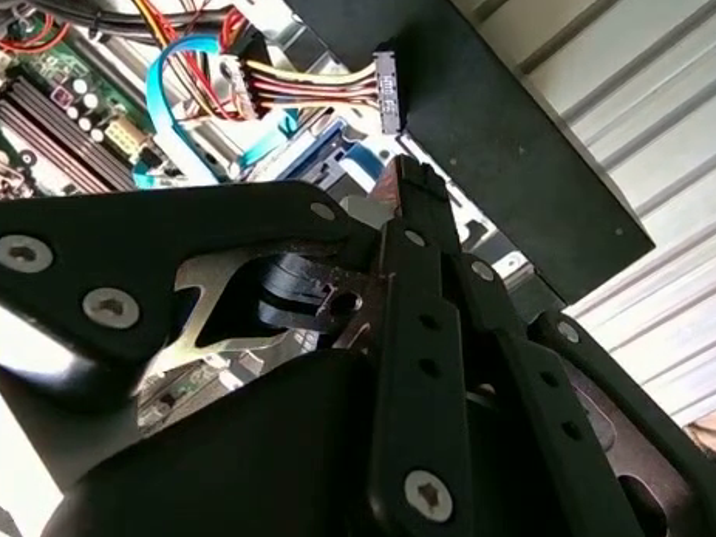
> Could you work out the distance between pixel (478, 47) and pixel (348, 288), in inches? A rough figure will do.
4 inches
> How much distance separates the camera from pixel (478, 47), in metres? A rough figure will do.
0.17 metres
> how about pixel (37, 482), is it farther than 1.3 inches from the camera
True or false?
true
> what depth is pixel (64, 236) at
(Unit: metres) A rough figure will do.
0.08 metres
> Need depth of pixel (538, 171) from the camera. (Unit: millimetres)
192 millimetres
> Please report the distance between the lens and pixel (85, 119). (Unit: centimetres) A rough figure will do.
36 centimetres
